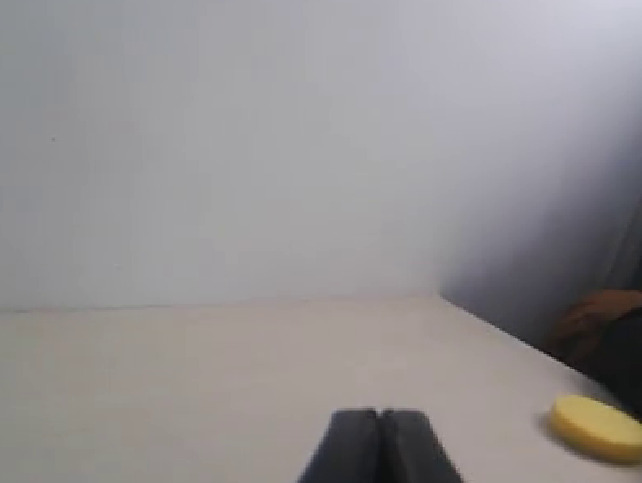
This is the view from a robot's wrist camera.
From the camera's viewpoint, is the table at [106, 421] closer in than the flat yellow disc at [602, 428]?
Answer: Yep.
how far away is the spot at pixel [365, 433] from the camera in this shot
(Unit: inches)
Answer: Estimated at 4.2 in.
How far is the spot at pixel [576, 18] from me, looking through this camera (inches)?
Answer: 44.3 in from the camera.
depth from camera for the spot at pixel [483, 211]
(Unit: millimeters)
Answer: Maybe 1162 mm.
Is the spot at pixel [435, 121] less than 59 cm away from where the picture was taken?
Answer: Nope.
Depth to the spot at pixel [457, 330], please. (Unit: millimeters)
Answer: Around 1057 mm.
